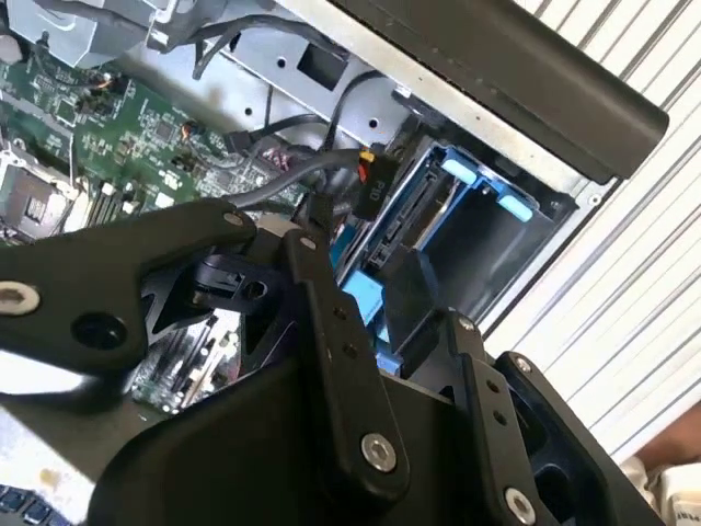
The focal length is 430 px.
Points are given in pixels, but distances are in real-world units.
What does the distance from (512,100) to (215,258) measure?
0.439 feet

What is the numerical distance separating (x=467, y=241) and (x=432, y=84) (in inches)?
5.70

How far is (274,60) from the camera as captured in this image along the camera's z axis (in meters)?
0.240

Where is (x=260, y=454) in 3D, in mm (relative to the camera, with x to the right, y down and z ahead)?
(-13, 28, 63)

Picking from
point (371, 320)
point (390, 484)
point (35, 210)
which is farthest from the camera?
point (35, 210)

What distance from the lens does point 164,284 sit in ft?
0.290

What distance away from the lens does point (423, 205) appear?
210 mm

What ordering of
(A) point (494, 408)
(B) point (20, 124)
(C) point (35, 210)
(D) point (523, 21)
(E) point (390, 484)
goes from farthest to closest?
(C) point (35, 210) → (B) point (20, 124) → (D) point (523, 21) → (A) point (494, 408) → (E) point (390, 484)

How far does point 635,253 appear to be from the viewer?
35.9cm

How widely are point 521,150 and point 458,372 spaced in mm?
115

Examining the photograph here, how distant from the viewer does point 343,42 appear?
0.554ft

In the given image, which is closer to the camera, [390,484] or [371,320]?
[390,484]

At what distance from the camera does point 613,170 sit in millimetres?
174

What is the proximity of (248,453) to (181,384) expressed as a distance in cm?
39.5

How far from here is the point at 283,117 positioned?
1.081 feet

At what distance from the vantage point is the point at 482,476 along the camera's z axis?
70 mm

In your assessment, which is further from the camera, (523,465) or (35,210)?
(35,210)

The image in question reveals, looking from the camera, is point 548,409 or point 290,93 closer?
point 548,409

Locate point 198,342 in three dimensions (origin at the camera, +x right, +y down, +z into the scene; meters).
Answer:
(-0.139, 0.074, 0.399)

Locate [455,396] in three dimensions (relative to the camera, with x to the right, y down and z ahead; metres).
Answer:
(0.023, 0.030, 0.095)

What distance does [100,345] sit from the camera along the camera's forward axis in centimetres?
6.6

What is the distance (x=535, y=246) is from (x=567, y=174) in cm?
4.0

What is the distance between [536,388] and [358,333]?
50 millimetres
